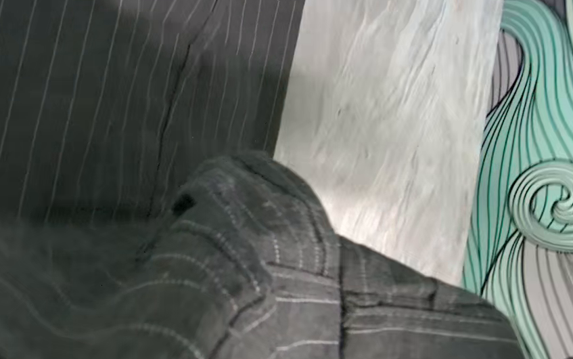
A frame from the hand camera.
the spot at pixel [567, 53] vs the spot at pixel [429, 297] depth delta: 522 millimeters.
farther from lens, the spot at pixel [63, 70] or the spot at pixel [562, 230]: The spot at pixel [562, 230].
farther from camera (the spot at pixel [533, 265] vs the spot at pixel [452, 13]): The spot at pixel [533, 265].
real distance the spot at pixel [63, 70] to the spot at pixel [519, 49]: 709 millimeters.
